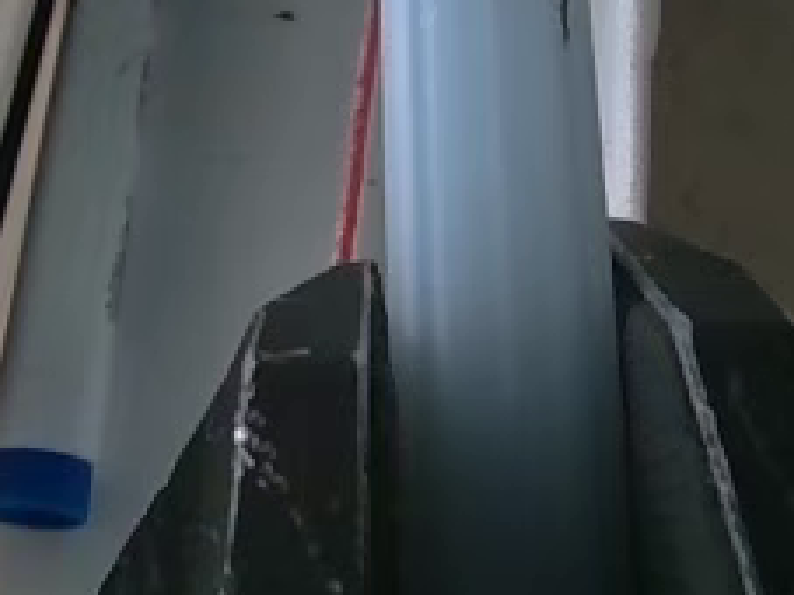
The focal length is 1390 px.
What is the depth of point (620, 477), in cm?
7.8
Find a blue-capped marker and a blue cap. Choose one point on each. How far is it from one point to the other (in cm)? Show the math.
Blue-capped marker: at (50, 414), depth ≈ 16.6 cm
Blue cap: at (33, 488), depth ≈ 16.3 cm
Offset across the image ≈ 0.8 cm
Depth offset = 16.6 - 16.3 = 0.3 cm
Straight-line distance = √(offset across the image² + depth offset²) = √(0.8² + 0.3²) = 0.9 cm
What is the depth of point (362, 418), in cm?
7.0
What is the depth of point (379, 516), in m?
0.068
